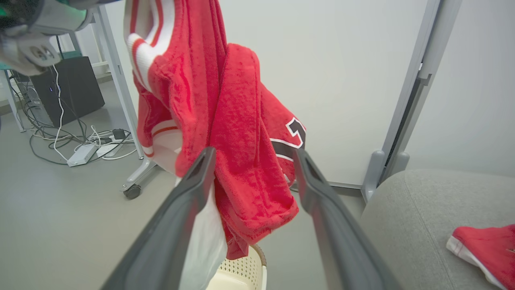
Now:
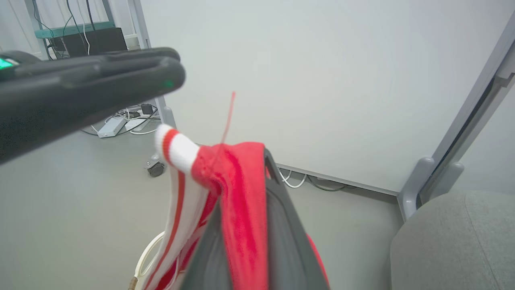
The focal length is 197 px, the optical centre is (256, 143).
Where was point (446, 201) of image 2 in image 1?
[391, 181]
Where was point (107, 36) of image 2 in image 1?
[76, 65]
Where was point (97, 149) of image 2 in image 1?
[67, 178]
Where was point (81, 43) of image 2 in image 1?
[50, 73]
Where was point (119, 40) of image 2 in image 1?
[88, 68]
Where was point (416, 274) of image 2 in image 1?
[376, 245]
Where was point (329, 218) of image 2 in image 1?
[304, 216]
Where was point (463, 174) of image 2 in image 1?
[410, 162]
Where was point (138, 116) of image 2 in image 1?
[110, 141]
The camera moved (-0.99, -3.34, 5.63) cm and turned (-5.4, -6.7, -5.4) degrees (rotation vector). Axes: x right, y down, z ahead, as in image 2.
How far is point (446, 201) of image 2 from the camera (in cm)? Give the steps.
In image 1: (391, 181)
Lens distortion: too large to triangulate
Depth by eye ≈ 35.7 cm
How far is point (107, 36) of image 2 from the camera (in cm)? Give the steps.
In image 1: (76, 65)
Lens distortion: too large to triangulate
Depth by eye ≈ 144.2 cm
